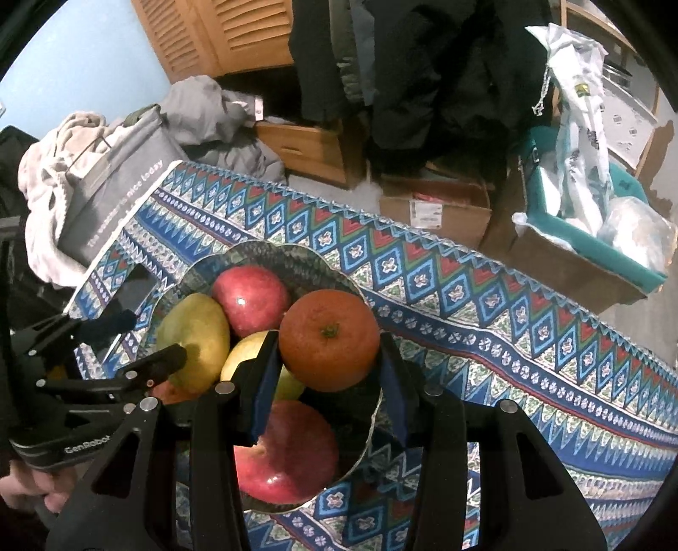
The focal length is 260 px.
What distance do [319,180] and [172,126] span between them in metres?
0.508

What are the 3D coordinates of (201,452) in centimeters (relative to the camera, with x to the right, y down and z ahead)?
(-3.1, 4.3, 4.7)

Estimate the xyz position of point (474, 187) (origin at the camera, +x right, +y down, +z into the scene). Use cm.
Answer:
(35.9, -21.3, 54.4)

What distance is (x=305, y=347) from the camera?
0.097 m

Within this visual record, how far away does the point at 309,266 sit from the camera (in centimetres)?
23.0

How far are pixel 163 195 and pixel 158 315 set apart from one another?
275 millimetres

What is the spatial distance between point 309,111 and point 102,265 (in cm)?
50.8

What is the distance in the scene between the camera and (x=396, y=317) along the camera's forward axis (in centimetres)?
22.7

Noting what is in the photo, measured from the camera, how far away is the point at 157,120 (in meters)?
0.369

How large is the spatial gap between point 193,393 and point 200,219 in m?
0.260

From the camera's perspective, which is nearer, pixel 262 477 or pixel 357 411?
pixel 262 477

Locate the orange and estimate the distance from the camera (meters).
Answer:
(330,344), 0.096 meters

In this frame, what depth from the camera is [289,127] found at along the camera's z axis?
694mm

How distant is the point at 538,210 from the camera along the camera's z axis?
0.912 feet

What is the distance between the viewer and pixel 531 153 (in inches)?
12.19

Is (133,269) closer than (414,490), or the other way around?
(414,490)

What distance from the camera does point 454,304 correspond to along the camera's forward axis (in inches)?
8.34

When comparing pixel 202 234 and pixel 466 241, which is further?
pixel 466 241
